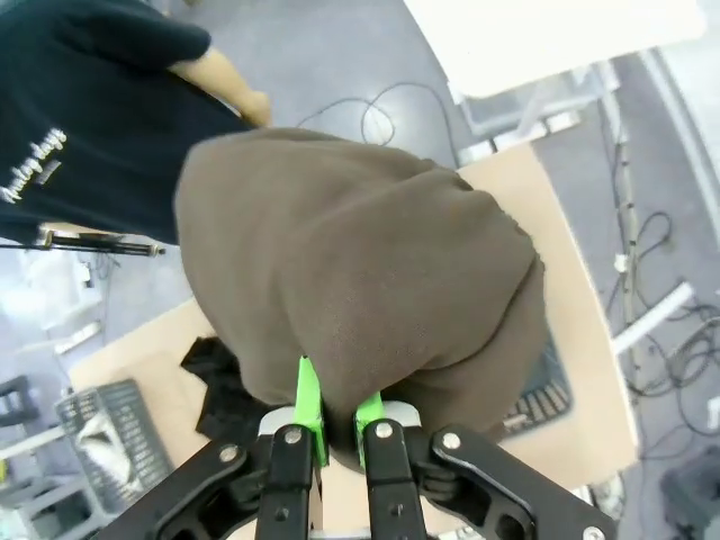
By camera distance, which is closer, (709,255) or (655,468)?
(709,255)

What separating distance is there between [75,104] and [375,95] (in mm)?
1323

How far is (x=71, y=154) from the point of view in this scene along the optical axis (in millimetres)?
439

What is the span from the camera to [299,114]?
5.329ft

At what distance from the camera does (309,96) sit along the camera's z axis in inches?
63.46

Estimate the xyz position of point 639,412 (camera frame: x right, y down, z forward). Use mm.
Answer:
(1148, 541, 1349)

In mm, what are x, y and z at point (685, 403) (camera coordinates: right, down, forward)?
(1385, 522, 1292)

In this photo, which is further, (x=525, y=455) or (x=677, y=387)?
(x=677, y=387)

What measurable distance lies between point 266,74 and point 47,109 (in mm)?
1465

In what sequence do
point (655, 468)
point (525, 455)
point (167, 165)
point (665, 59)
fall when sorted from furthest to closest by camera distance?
1. point (655, 468)
2. point (665, 59)
3. point (525, 455)
4. point (167, 165)

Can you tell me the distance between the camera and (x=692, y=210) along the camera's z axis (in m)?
1.233

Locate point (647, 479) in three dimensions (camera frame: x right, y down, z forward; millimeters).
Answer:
(1273, 882, 1340)

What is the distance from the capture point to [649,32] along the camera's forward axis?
1.718 ft

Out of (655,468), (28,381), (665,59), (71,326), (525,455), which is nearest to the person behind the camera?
(525,455)

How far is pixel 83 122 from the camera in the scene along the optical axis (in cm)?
42.7

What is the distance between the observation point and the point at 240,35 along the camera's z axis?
1686 mm

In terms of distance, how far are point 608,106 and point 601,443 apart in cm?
132.2

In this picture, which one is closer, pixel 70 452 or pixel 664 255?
pixel 664 255

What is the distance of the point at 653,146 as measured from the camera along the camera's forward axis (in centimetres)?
126.3

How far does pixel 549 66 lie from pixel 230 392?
783 mm

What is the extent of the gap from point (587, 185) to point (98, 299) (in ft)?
7.903

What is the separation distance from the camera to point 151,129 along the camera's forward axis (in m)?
0.518

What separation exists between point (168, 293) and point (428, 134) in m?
1.368
